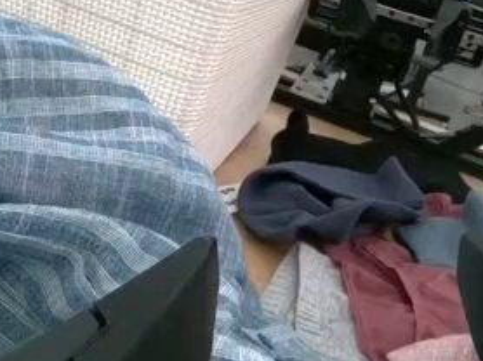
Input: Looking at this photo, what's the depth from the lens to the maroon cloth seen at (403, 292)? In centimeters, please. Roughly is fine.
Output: 40
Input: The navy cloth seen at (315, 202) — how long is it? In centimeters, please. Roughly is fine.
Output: 16
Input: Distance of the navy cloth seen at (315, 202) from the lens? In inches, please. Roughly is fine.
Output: 18
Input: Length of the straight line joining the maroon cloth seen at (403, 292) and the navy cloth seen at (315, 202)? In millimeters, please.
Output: 100
